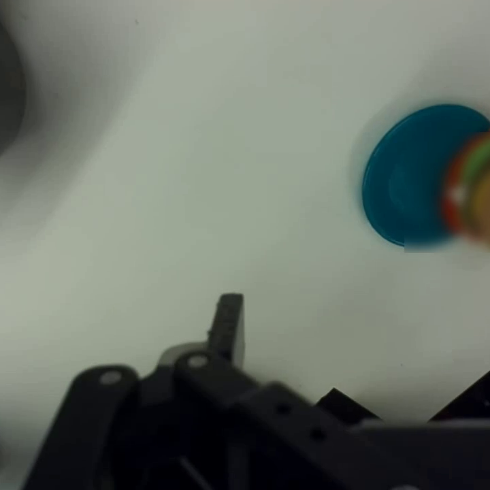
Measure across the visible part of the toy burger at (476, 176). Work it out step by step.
Real size ~ 7.7 cm
Opposite edges: (470, 239), (483, 117)
Size in the image = sqrt((483 - 470)**2 + (239 - 117)**2) = 123 px
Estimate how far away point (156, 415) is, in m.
0.11
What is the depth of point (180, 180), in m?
0.31
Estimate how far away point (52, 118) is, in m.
0.28
